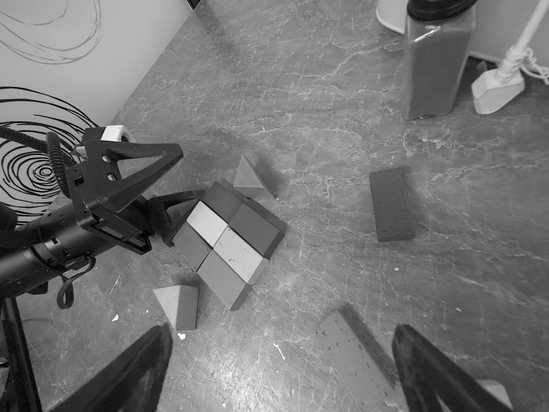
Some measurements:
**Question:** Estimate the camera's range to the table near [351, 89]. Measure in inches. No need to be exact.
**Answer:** 11 in.

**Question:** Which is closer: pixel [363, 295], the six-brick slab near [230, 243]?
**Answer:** Pixel [363, 295].

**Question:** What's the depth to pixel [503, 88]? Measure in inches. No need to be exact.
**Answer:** 7 in.

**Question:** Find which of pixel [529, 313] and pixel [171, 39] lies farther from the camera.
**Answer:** Pixel [171, 39].

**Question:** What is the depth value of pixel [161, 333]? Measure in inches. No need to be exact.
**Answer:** 4 in.

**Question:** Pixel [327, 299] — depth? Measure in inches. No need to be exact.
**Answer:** 8 in.

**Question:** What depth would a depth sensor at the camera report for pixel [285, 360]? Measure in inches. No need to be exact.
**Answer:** 8 in.

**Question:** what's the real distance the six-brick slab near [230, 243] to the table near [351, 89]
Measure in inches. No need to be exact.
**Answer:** 9 in.

